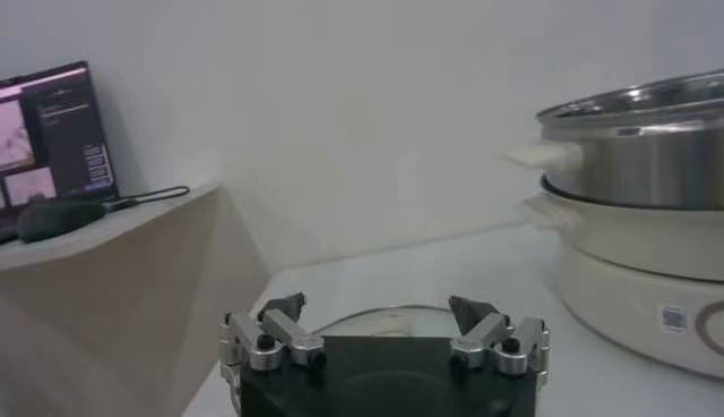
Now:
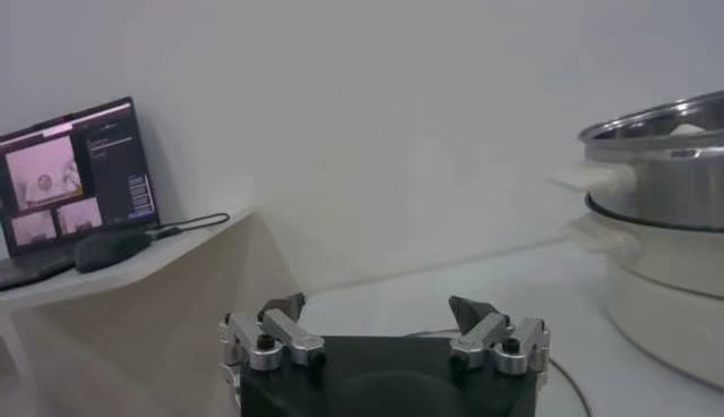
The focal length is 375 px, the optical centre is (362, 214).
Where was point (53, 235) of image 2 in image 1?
[2, 206]
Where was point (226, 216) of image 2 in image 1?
[186, 190]
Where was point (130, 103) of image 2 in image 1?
[86, 68]
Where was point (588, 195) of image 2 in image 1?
[544, 176]
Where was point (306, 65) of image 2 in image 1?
[274, 36]
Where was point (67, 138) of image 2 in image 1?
[15, 103]
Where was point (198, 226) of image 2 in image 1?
[156, 198]
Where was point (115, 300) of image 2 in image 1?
[72, 276]
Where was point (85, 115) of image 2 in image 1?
[36, 78]
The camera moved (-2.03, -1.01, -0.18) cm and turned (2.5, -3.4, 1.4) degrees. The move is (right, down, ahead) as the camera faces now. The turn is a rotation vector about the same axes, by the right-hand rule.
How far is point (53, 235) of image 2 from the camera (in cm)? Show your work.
In image 1: (2, 206)
Lens distortion: small
Without the rotation = (2, 206) rotated by (-2.5, 3.4, -1.4) degrees = (42, 230)
Parallax in x = 42 - 53 = -11 px
Pixels from centre = 42 - 362 = -320 px
Depth = (focal length × move right - pixels from centre × move ahead) / parallax = (375 × (-2.03) - (-320) × (-0.18)) / (-11) = (-761.25 - 57.6) / (-11) = -818.85 / (-11) = 74.4 cm
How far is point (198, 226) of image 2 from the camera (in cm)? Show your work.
In image 1: (156, 198)
Lens distortion: small
Without the rotation = (156, 198) rotated by (-2.5, 3.4, -1.4) degrees = (184, 219)
Parallax in x = 184 - 198 = -14 px
Pixels from centre = 184 - 362 = -178 px
Depth = (focal length × move right - pixels from centre × move ahead) / parallax = (375 × (-2.03) - (-178) × (-0.18)) / (-14) = (-761.25 - 32.04) / (-14) = -793.29 / (-14) = 56.7 cm
